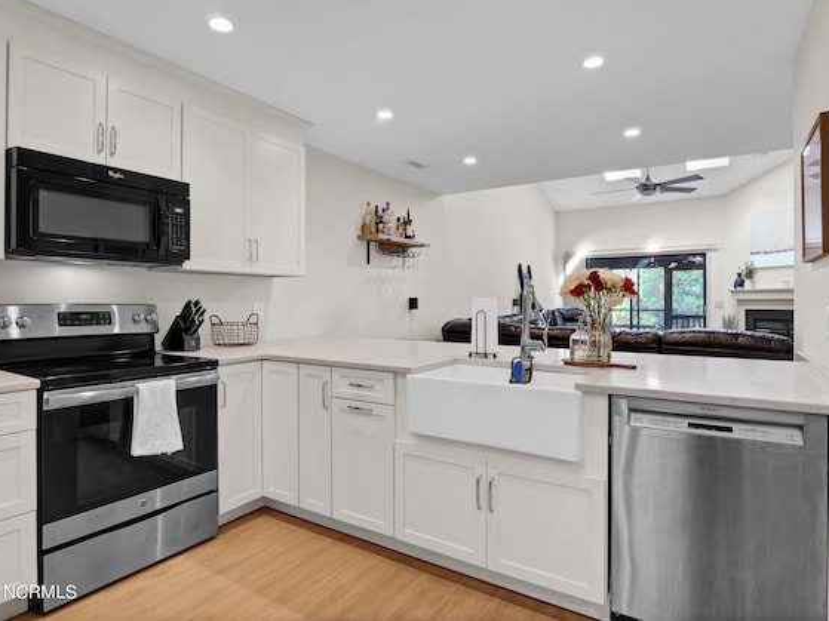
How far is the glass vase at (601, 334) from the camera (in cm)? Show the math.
Endpoints: (603, 312), (605, 363)
Physical span ≈ 22.5 cm
Span in the image = sqrt((605 - 603)^2 + (363 - 312)^2) = 51 px
Focal length ≈ 490 px
Distance = focal length * physical span / span in the image = 490 * 22.5 / 51 = 216.2 cm
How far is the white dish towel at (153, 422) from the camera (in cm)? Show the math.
Endpoints: (157, 379), (156, 455)
Physical span ≈ 32.5 cm
Span in the image = sqrt((157 - 156)^2 + (455 - 379)^2) = 76 px
Distance = focal length * physical span / span in the image = 490 * 32.5 / 76 = 209.5 cm
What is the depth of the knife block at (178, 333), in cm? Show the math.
Endpoints: (161, 340), (200, 340)
Physical span ≈ 21.3 cm
Span in the image = 200 - 161 = 39 px
Distance = focal length * physical span / span in the image = 490 * 21.3 / 39 = 267.6 cm
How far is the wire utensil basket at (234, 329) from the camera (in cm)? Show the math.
Endpoints: (210, 330), (259, 329)
Physical span ≈ 30.1 cm
Span in the image = sqrt((259 - 210)^2 + (330 - 329)^2) = 49 px
Distance = focal length * physical span / span in the image = 490 * 30.1 / 49 = 301.0 cm
